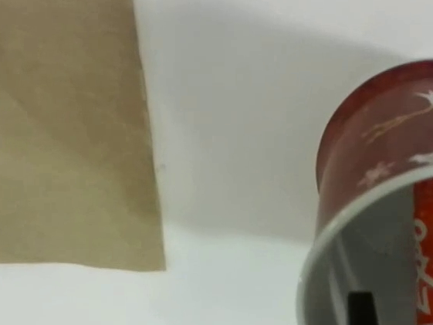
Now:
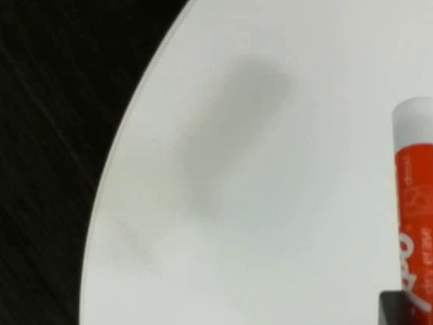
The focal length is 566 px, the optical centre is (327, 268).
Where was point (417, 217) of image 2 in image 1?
moved
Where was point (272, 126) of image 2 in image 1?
out of view
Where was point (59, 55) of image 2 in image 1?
out of view
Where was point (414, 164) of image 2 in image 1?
moved
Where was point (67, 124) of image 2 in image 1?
out of view
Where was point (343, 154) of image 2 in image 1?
out of view
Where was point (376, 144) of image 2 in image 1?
out of view
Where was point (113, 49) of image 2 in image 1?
out of view
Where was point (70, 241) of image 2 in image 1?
out of view
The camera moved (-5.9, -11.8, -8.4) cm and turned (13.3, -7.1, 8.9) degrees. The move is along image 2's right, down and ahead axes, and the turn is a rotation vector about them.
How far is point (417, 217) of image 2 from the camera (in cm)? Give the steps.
Same point in image 1: it moved, so can't triangulate
Estimated depth ≈ 16.6 cm
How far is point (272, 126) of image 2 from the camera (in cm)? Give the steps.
Same point in image 1: out of view, so can't triangulate
Estimated depth ≈ 25.2 cm
